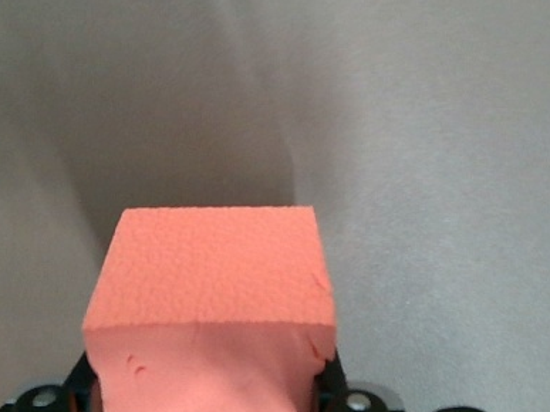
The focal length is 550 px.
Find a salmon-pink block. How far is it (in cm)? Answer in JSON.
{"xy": [209, 327], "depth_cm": 12.0}
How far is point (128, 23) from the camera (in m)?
0.179
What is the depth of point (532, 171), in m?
0.184
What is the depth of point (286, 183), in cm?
19.0
